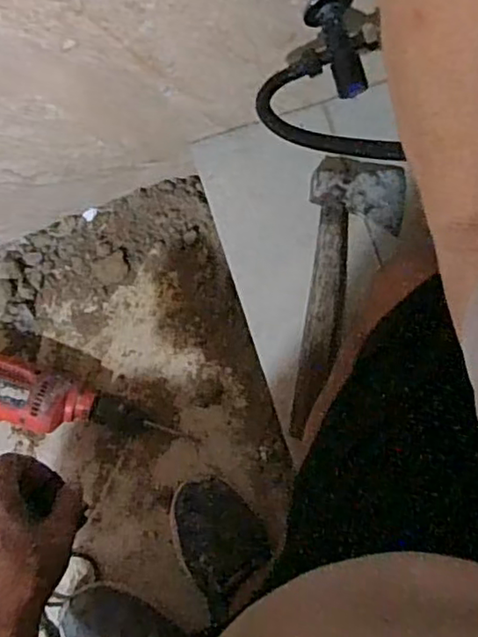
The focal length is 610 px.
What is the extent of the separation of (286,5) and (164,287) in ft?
1.31

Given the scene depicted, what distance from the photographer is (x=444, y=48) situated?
0.26m

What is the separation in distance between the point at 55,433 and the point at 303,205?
0.44 metres

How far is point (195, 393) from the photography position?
0.82 metres

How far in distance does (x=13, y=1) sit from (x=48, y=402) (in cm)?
47.3

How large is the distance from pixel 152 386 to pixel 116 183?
10.74 inches

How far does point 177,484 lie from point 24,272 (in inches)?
13.99

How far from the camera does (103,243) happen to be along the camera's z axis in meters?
0.84

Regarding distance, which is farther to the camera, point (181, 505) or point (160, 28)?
point (181, 505)

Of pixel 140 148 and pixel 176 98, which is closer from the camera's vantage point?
pixel 176 98

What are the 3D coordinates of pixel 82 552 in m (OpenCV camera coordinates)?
(-0.205, 0.306, 0.792)

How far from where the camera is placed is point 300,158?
73.5 cm

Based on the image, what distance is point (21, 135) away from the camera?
613 millimetres

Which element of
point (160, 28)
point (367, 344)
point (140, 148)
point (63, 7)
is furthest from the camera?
point (140, 148)

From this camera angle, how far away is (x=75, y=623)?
30.10 inches

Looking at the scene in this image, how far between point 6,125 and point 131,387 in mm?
377

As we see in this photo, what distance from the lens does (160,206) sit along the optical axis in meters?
0.83

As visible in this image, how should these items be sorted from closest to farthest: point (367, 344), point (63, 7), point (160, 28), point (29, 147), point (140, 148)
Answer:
point (63, 7), point (160, 28), point (367, 344), point (29, 147), point (140, 148)

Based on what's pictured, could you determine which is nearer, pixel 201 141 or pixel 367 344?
pixel 367 344

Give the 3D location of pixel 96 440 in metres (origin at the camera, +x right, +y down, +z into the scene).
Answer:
(-0.192, 0.164, 0.816)

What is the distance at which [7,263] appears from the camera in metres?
0.83

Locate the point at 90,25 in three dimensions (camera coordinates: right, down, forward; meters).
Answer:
(-0.119, -0.234, 0.488)

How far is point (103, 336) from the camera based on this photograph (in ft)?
2.74
